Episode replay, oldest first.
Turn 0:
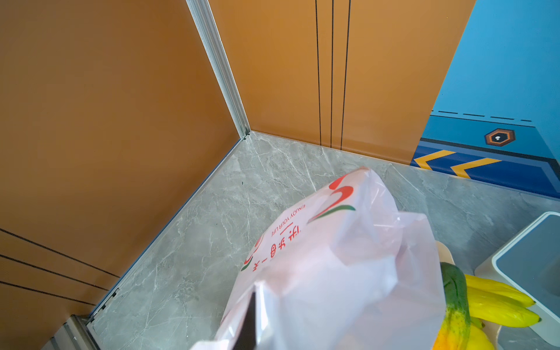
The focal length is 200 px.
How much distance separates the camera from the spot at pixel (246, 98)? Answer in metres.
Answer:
approx. 0.754 meters
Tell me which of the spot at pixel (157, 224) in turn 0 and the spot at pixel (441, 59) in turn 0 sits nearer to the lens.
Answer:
the spot at pixel (441, 59) in turn 0
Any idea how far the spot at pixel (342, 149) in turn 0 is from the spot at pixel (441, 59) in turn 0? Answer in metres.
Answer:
approx. 0.336 meters
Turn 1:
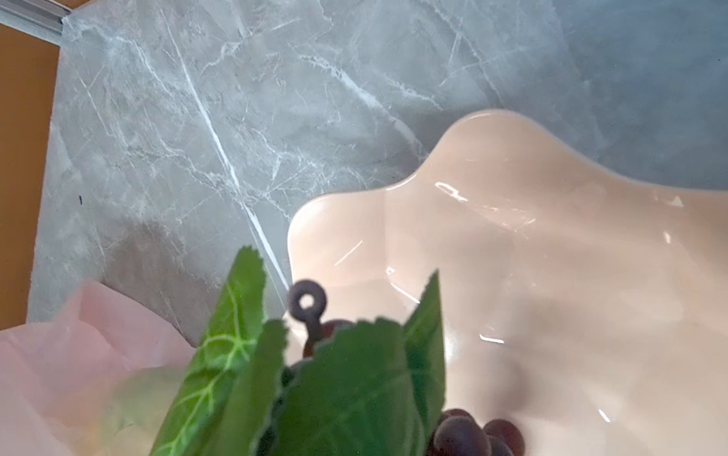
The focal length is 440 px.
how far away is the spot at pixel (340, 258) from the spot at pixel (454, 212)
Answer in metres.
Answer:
approx. 0.065 meters
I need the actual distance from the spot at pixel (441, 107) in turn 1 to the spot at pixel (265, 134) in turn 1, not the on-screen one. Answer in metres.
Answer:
approx. 0.144 meters
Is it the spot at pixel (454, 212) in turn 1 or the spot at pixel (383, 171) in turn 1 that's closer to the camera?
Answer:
the spot at pixel (454, 212) in turn 1
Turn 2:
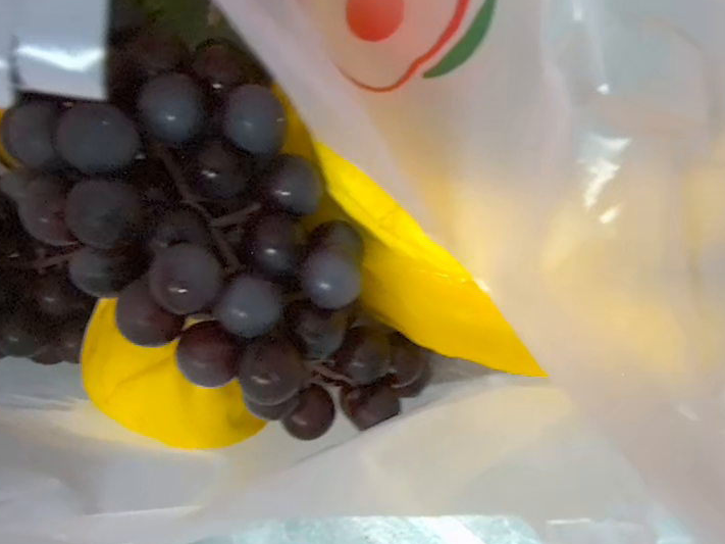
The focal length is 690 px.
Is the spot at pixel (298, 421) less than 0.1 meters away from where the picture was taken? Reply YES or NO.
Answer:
NO
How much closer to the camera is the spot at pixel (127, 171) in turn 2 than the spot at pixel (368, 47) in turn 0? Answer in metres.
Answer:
0.230 meters
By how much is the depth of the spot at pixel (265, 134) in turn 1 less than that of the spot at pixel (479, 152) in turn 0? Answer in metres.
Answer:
0.139 meters
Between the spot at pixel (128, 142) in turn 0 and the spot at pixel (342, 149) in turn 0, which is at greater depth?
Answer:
the spot at pixel (342, 149) in turn 0
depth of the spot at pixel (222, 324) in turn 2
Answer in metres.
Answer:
approx. 0.211 meters
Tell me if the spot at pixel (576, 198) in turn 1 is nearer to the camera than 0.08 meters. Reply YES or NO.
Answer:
NO
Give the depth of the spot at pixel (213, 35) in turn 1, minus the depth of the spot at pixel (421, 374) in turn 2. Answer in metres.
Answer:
0.154 meters
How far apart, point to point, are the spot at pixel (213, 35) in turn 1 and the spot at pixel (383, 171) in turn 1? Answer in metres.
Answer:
approx. 0.223 meters
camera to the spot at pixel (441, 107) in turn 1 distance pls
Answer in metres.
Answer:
approx. 0.263 meters
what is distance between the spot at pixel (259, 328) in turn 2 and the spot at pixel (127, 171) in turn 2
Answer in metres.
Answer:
approx. 0.053 meters
